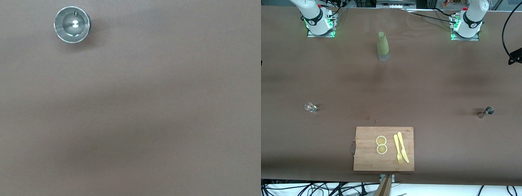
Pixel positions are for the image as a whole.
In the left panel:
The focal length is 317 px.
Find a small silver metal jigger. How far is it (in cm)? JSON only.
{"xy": [72, 25], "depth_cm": 50.2}
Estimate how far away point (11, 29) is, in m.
0.53
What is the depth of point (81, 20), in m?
0.49
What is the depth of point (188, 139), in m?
0.60
